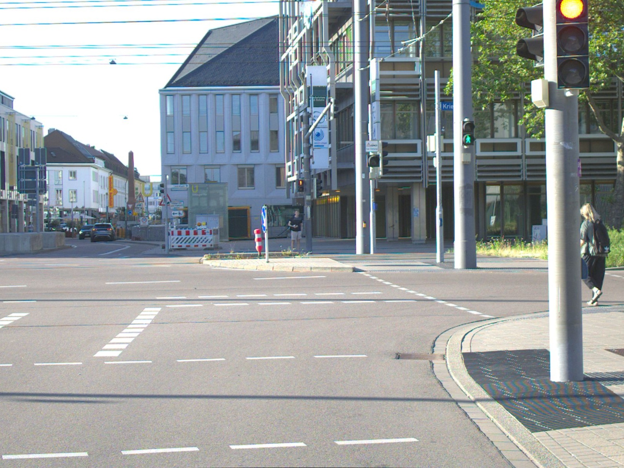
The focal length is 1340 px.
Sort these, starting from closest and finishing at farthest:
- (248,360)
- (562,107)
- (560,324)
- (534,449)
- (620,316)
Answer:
1. (534,449)
2. (248,360)
3. (560,324)
4. (620,316)
5. (562,107)

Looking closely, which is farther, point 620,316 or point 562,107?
point 562,107

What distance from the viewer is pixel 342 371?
41.1 feet

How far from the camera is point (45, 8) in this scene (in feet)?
111

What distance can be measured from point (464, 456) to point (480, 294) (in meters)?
14.7

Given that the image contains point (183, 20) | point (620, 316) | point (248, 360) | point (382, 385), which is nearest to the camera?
point (382, 385)

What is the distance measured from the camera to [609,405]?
10331 millimetres

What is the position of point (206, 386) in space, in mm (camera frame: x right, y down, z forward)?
(-893, 1289, 11368)

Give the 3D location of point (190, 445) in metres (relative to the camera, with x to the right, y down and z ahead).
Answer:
(-0.78, 1.35, 8.58)

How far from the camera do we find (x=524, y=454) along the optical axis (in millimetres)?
8346

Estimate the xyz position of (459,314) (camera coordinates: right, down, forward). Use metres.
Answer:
(2.09, 1.14, 18.96)

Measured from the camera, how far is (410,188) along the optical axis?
74782 mm

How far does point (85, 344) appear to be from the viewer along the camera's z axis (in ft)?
49.0

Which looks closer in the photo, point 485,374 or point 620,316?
point 485,374

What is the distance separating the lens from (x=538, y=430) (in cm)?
911

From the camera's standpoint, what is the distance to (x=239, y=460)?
26.4 feet

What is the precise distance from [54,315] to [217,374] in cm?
741

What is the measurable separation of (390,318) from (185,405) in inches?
331

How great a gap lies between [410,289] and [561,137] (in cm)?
4427

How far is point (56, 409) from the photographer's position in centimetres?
993

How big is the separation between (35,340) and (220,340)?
2.17 meters

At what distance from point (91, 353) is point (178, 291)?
996 cm

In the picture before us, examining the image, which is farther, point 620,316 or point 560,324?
point 620,316
